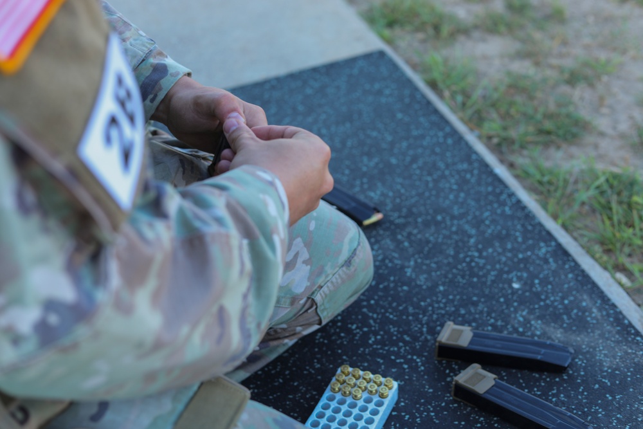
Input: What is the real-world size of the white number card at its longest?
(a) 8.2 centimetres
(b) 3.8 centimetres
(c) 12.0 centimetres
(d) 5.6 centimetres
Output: c
